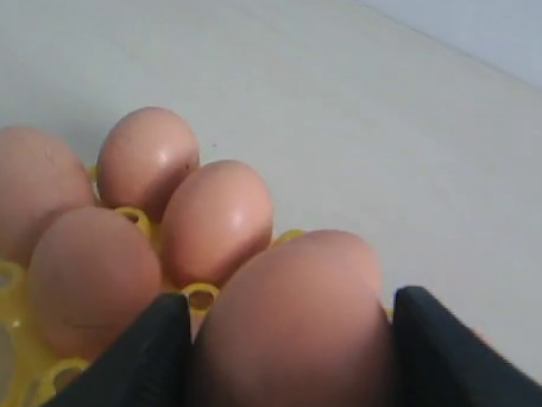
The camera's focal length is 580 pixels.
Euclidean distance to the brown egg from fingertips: 24mm
